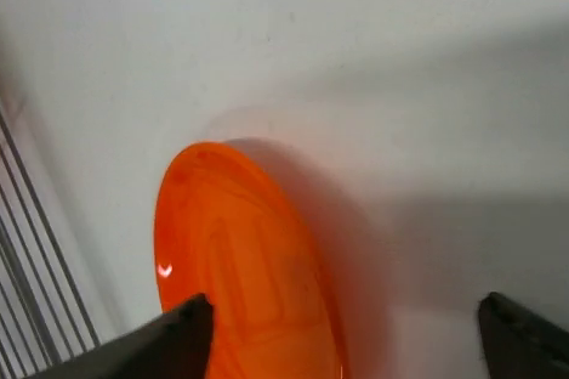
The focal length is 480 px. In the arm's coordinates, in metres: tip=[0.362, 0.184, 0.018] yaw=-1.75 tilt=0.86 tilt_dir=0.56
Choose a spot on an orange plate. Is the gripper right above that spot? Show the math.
Orange plate: pixel (233, 243)
Going straight down, the gripper lands at: (396, 274)
Offset right in the image ≈ -0.078 m
Offset up in the image ≈ 0.000 m
Image right, in the arm's axes = (cos(yaw), sin(yaw)) = (cos(-1.75), sin(-1.75)) = (-0.178, -0.984)
Image up, in the arm's axes = (-sin(yaw), cos(yaw)) = (0.984, -0.178)
Move = offset right × image right + offset up × image up = -0.078 × (-0.178, -0.984) + 0.000 × (0.984, -0.178) = (0.014, 0.077) m
Target = tip + move = (0.362, 0.184) + (0.014, 0.077) = (0.376, 0.261) m
Distance to move = √(0.014² + 0.077²) = 0.078 m
Lined up (within 0.02 m)? 0.078 ≥ 0.02, so no
